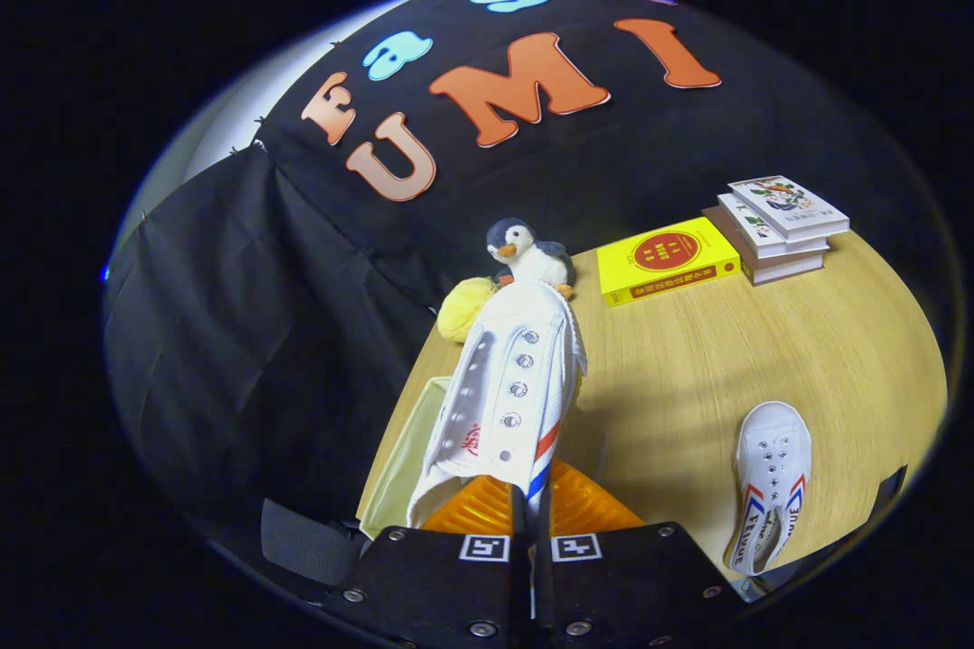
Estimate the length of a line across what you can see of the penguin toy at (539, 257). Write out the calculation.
True size ≈ 19.0 cm
Opposite edges: (487, 245), (573, 265)
Size in the image = √((573 − 487)² + (265 − 245)²) = 88 px
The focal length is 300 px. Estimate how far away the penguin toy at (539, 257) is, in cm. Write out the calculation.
Distance from the camera = focal length × true size / size in the image = 300 × 19.0 / 88 = 64.8 cm
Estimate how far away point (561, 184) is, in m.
0.695
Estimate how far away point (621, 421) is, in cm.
37.5
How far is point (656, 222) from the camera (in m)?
0.712
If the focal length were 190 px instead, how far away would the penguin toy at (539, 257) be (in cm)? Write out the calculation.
Distance from the camera = focal length × true size / size in the image = 190 × 19.0 / 88 = 41.0 cm
